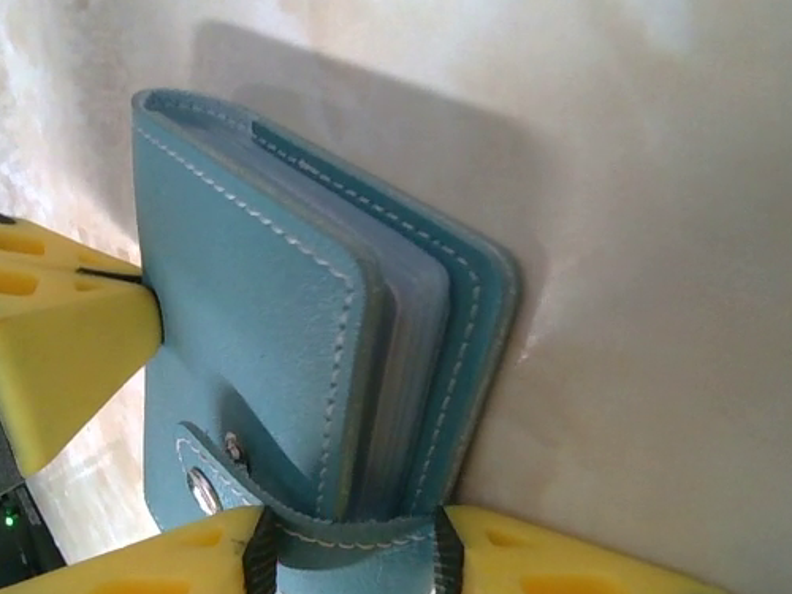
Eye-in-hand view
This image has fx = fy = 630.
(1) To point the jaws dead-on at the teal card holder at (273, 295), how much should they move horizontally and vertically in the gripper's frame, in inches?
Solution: 0.5 in left; 1.4 in up
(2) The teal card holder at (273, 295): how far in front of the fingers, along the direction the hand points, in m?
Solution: 0.011 m
